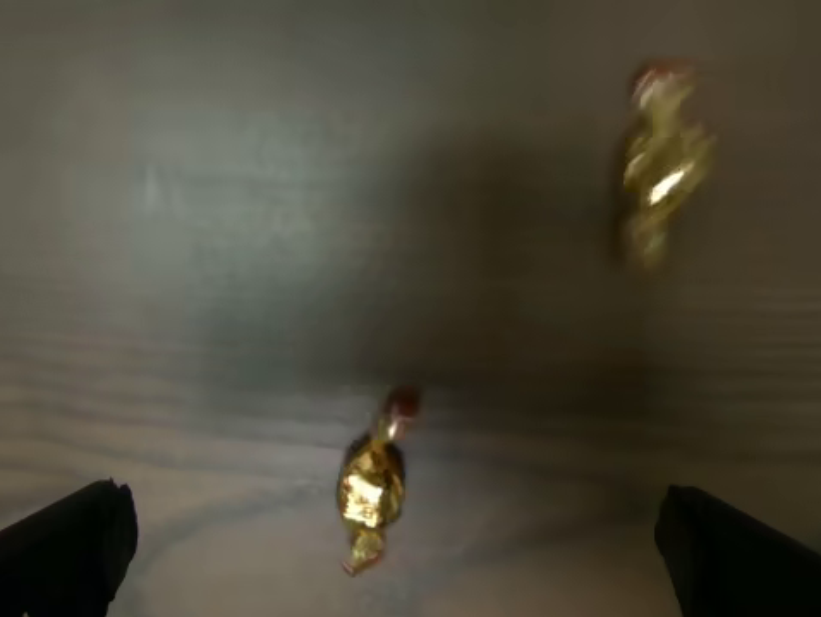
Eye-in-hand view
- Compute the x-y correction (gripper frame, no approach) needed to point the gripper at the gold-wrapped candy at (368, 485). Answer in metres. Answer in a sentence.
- The sideways and vertical offset from the gripper's axis to the gold-wrapped candy at (368, 485) is 0.012m left and 0.053m down.
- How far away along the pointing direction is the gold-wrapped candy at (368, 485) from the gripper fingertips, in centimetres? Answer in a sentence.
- To be level with the gold-wrapped candy at (368, 485), the gripper must still advance 5.2cm.
